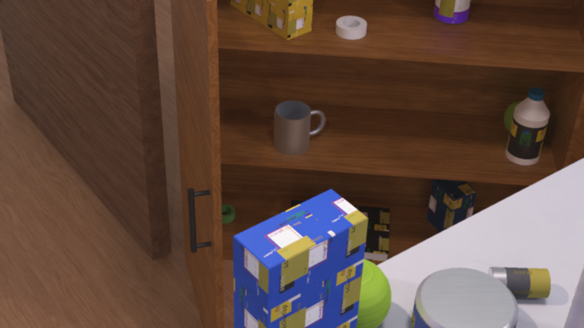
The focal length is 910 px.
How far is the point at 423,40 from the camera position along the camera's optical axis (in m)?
1.70

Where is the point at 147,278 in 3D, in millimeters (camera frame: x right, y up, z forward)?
(-313, -250, 1967)

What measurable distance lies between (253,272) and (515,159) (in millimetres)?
1346

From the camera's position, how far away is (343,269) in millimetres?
637

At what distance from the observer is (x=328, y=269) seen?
0.62 m

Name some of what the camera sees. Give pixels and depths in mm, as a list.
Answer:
- battery (524, 280): 786 mm

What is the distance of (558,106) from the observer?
6.136 feet

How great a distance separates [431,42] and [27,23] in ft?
3.29

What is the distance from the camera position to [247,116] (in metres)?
1.96

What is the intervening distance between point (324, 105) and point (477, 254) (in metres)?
1.19

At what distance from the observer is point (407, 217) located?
2.13m

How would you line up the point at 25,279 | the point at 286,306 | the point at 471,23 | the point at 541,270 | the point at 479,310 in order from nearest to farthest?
the point at 286,306, the point at 479,310, the point at 541,270, the point at 471,23, the point at 25,279

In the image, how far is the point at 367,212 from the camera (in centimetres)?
210.4

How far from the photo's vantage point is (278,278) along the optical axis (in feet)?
1.95

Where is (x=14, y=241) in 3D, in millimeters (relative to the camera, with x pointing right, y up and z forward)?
(-626, -176, 2048)

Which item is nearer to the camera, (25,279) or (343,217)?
(343,217)

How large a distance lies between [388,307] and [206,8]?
62.2 cm

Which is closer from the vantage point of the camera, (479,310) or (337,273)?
(337,273)
